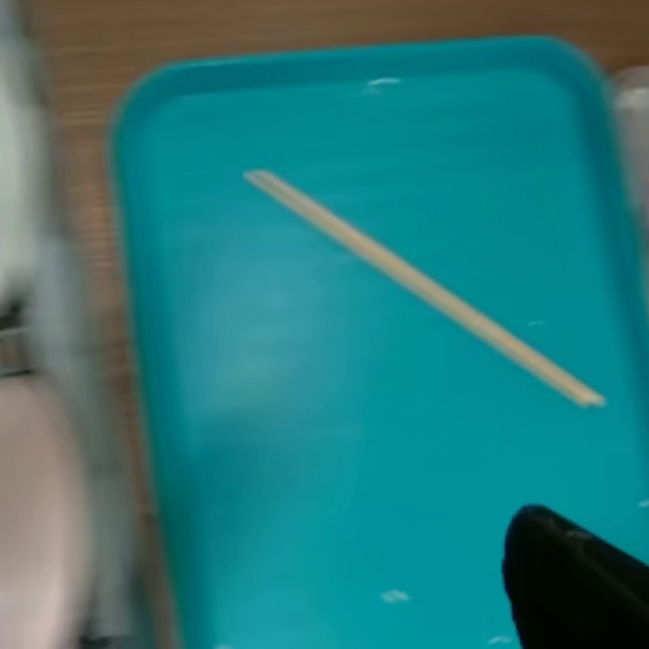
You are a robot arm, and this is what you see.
The camera sees the teal tray at <358, 440> at a depth of 33.8 cm.
Lining my fingers up with the teal tray at <358, 440> takes a sideways move of 6.3 cm right.
